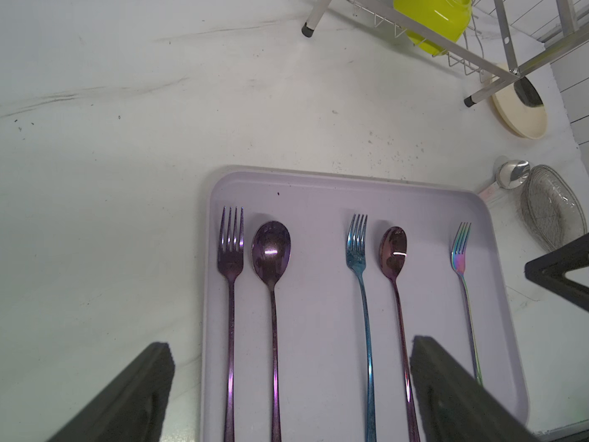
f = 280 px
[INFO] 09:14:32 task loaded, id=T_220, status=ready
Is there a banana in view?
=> No, there isn't
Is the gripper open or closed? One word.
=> Open
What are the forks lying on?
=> A pale purple tray
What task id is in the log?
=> T_220
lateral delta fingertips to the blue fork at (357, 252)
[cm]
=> Maybe 9 centimetres to the right.
